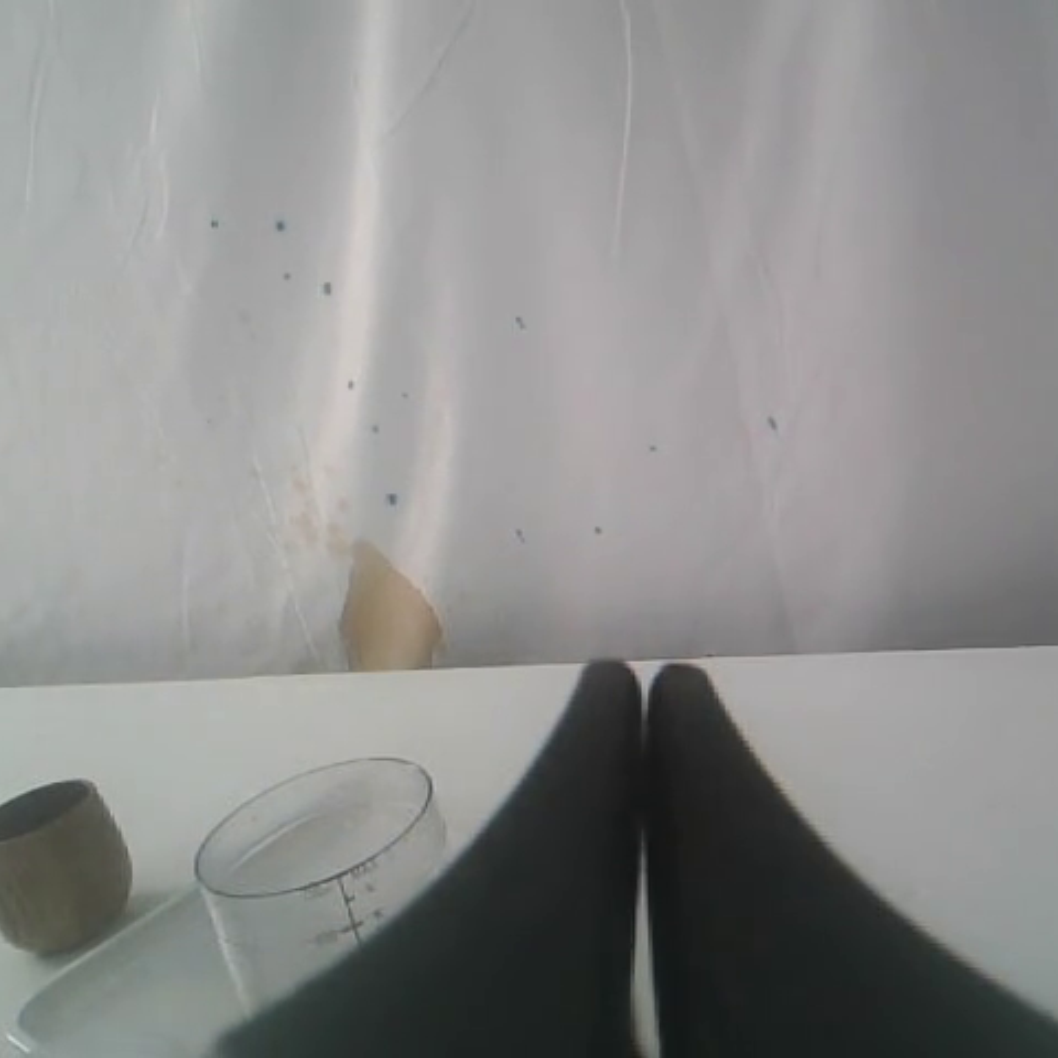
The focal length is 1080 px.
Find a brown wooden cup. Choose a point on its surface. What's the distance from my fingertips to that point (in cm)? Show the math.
Where the fingertips would meet: at (642, 786), depth ~ 12.0 cm
Brown wooden cup: at (49, 849), depth ~ 59.7 cm
Forward = object depth - fingertip depth = 59.7 - 12.0 = 47.7 cm
Right of the fingertips ~ -31.6 cm
Down from the fingertips ~ 16.7 cm
Straight-line distance = sqrt(forward**2 + right**2 + down**2) = sqrt(47.7**2 + (-31.6)**2 + 16.7**2) = 59.6 cm
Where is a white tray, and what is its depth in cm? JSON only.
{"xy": [153, 992], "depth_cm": 55.0}
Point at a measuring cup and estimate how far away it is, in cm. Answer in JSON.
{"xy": [314, 860], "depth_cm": 47.0}
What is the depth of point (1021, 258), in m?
0.755
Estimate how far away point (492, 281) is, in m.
0.856
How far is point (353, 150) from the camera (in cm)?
85.4
